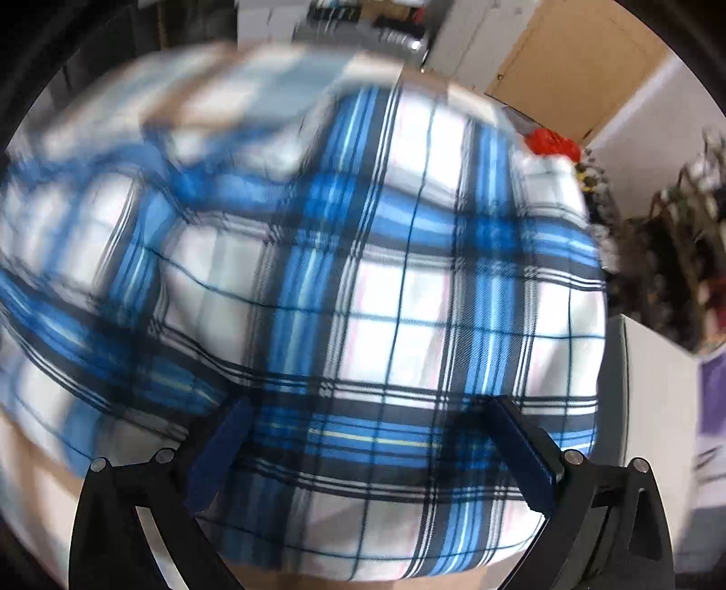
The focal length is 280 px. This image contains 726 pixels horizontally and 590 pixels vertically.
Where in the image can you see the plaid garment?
(386, 317)

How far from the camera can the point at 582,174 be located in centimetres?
91.5

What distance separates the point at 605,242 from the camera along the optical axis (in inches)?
32.58

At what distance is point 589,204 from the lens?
2.838 feet

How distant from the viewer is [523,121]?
1.103 m

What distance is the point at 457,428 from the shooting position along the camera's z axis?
10.3 centimetres
